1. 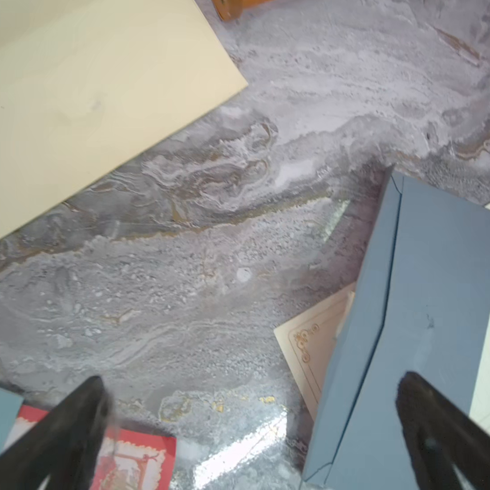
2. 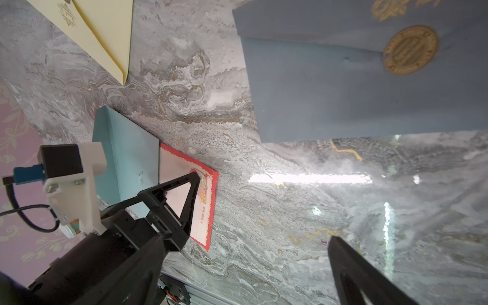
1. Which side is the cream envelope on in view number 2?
Left
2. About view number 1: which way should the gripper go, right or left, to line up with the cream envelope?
Left
